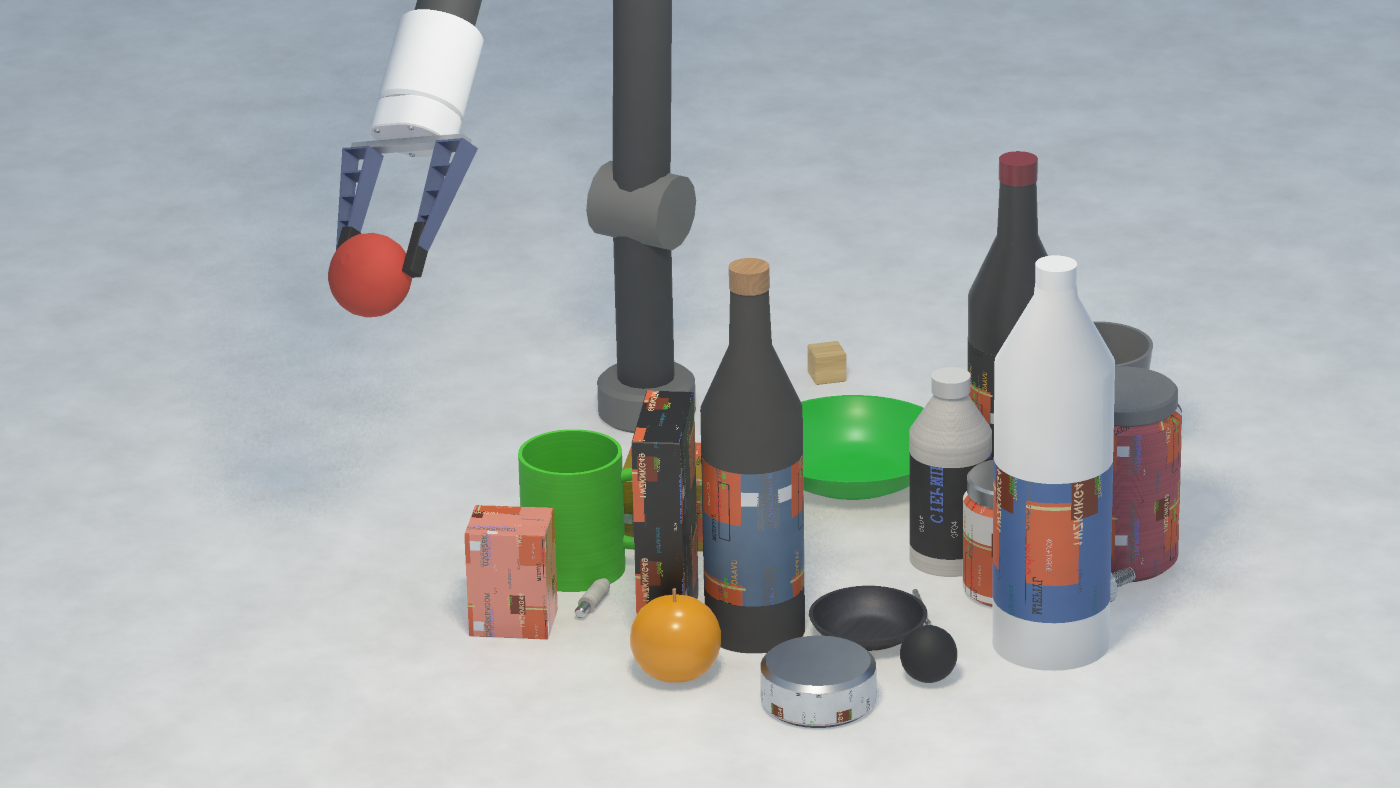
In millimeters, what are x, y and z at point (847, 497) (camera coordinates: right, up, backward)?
(117, -82, -3668)

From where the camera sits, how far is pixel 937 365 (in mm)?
3921

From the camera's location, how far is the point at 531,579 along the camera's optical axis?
11.384 feet

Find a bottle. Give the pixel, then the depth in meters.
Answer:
(943, 471), 3.532 meters

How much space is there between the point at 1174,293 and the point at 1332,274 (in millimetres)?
147

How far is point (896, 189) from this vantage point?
4272mm

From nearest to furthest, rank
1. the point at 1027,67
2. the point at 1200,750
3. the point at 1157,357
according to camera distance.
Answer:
the point at 1200,750 → the point at 1157,357 → the point at 1027,67

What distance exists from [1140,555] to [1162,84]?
3.453 ft

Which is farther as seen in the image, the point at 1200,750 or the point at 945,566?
the point at 945,566

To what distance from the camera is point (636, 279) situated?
3767 millimetres

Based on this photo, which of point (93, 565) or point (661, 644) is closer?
point (661, 644)

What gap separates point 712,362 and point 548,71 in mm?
708

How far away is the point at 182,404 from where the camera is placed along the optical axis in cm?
388.1

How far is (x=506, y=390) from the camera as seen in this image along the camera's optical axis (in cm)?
389.3

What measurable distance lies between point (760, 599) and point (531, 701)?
0.620 feet

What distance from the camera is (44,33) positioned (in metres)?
4.685

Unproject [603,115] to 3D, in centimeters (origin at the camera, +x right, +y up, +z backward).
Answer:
(-9.3, 26.9, -445.3)

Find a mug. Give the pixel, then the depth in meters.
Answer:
(579, 502), 3.528 meters

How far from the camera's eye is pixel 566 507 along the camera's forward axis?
3529mm
